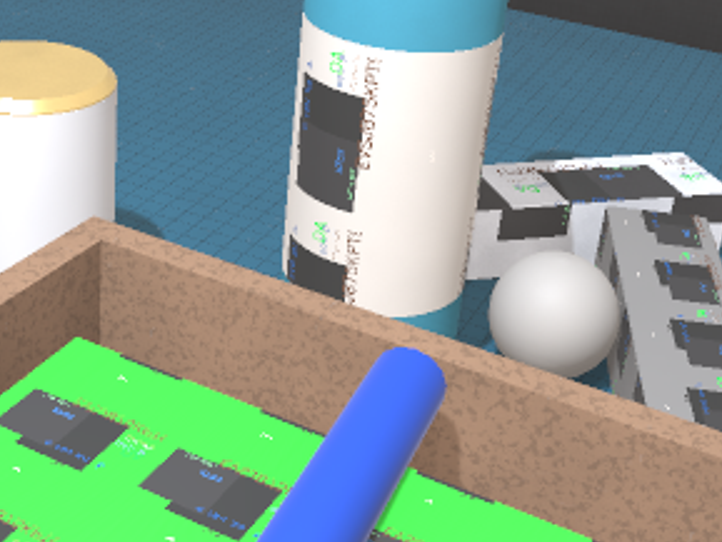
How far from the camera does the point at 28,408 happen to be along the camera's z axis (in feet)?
1.351

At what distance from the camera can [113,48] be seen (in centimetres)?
87.2

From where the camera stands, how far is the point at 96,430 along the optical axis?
40.6 centimetres

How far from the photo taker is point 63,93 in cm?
51.8

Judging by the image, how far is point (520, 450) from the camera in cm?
44.6

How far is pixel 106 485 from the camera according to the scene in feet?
1.264

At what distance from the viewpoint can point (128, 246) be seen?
490 mm
